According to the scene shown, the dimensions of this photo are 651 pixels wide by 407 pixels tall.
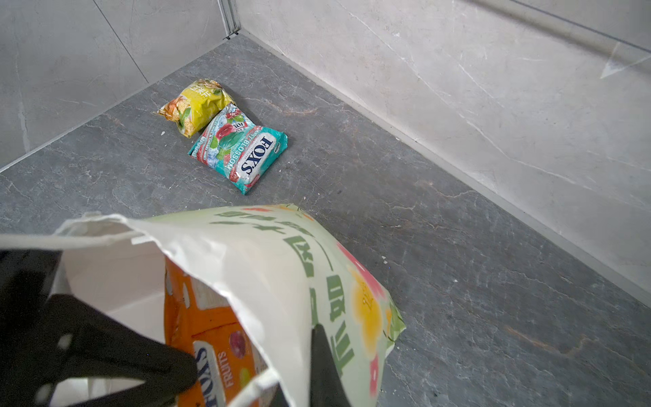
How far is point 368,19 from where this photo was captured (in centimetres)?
38.9

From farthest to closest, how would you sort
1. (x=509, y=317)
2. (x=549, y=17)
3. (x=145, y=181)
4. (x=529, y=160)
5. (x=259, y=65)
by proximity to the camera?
(x=259, y=65)
(x=145, y=181)
(x=529, y=160)
(x=509, y=317)
(x=549, y=17)

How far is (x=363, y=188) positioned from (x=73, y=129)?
2.014 ft

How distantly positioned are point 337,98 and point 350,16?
138mm

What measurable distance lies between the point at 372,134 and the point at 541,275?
0.345m

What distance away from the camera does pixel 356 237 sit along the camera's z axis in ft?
1.223

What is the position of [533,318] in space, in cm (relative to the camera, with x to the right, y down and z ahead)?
(31.0, 15.0, 32.1)

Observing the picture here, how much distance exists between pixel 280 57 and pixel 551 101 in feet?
1.730

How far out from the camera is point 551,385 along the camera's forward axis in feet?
0.948

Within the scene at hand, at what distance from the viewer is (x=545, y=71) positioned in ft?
0.906

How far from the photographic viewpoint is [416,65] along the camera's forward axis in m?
0.379

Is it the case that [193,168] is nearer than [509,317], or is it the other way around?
[509,317]

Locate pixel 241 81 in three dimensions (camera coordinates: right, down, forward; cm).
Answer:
(-16.8, -26.6, 53.6)

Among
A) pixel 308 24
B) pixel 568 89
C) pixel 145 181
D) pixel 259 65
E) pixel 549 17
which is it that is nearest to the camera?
pixel 549 17

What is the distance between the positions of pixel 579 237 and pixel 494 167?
0.160 metres

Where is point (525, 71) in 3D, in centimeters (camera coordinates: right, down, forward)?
(26.9, -15.6, 28.9)

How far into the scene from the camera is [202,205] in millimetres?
403

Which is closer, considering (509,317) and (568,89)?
(568,89)

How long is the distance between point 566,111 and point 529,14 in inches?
4.69

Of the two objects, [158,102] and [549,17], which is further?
[158,102]

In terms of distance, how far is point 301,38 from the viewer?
1.715 feet

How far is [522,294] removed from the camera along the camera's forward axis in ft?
1.096

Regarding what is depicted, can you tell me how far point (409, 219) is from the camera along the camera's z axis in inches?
15.13
